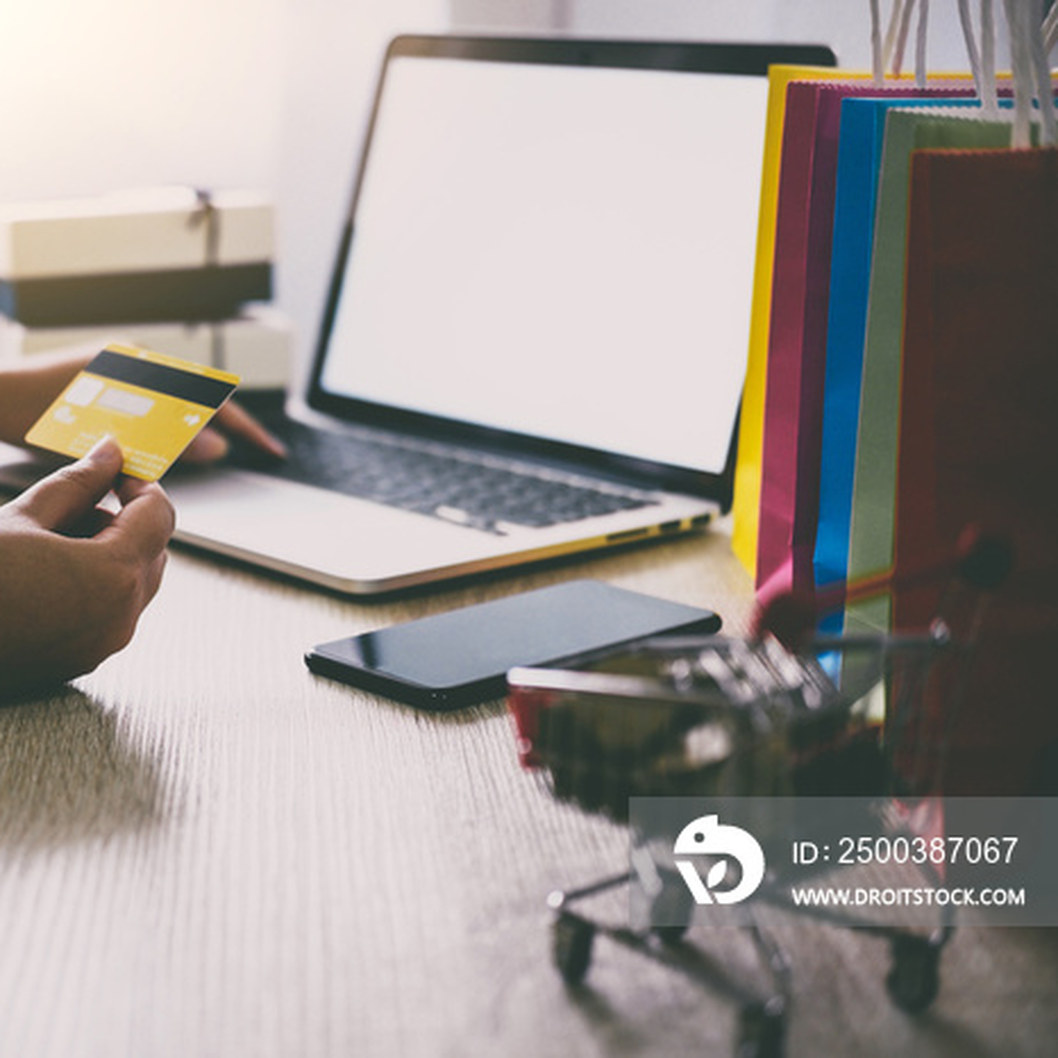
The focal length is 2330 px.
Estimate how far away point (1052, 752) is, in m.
0.72
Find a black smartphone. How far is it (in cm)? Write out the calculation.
Pixel: (500, 641)
Endpoints: (309, 668), (714, 614)
Size in the image = √((714 − 309)² + (668 − 614)²) = 409 px
Actual size ≈ 15.8 cm
Depth = focal length × actual size / size in the image = 2330 × 15.8 / 409 = 90.0 cm
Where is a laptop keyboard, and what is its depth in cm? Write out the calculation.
Pixel: (432, 482)
Endpoints: (237, 459), (641, 505)
Size in the image = √((641 − 237)² + (505 − 459)²) = 407 px
Actual size ≈ 19.6 cm
Depth = focal length × actual size / size in the image = 2330 × 19.6 / 407 = 112.2 cm
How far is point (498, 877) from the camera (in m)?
0.76
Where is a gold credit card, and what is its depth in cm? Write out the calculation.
Pixel: (135, 407)
Endpoints: (28, 432), (234, 387)
Size in the image = √((234 − 28)² + (432 − 387)²) = 211 px
Actual size ≈ 9.0 cm
Depth = focal length × actual size / size in the image = 2330 × 9.0 / 211 = 99.4 cm
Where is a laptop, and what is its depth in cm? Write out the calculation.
Pixel: (516, 318)
Endpoints: (321, 582), (720, 46)
Size in the image = √((720 − 321)² + (582 − 46)²) = 668 px
Actual size ≈ 33.0 cm
Depth = focal length × actual size / size in the image = 2330 × 33.0 / 668 = 115.1 cm
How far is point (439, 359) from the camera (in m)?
1.22
